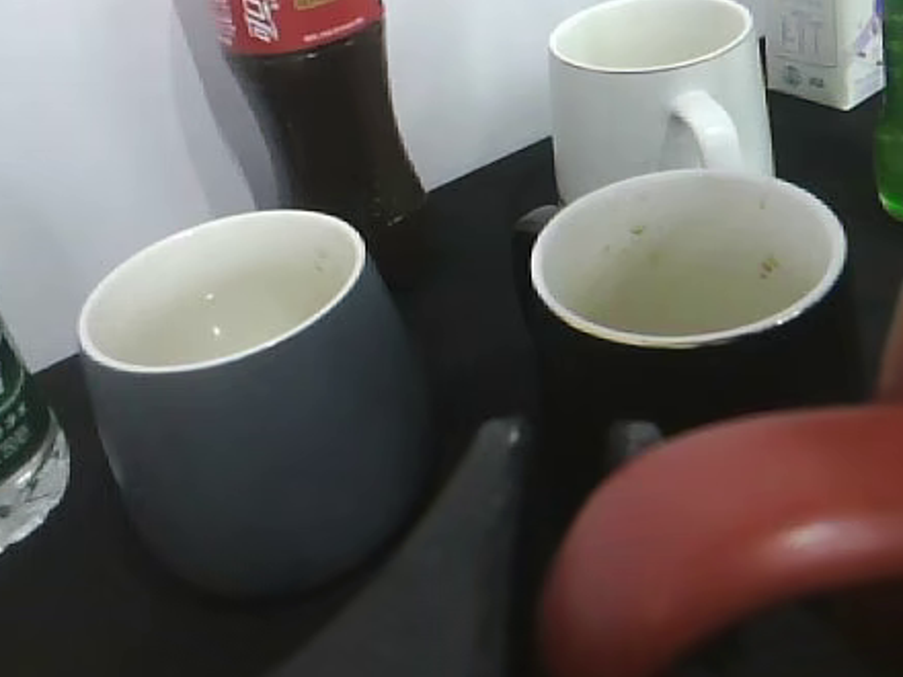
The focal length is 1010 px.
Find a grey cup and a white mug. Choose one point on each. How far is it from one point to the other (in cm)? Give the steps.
Grey cup: pixel (259, 384), depth ~ 25.0 cm
White mug: pixel (657, 83), depth ~ 35.7 cm
Gap across the image ~ 14.2 cm
Depth gap = 35.7 - 25.0 = 10.7 cm
Total distance = sqrt(gap across the image**2 + depth gap**2) = sqrt(14.2**2 + 10.7**2) = 17.8 cm
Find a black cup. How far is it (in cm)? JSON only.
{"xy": [688, 282], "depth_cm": 29.7}
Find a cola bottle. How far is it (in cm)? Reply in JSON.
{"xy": [308, 35], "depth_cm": 34.7}
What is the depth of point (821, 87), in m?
0.495
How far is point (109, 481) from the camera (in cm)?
33.1
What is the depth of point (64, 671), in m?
0.268
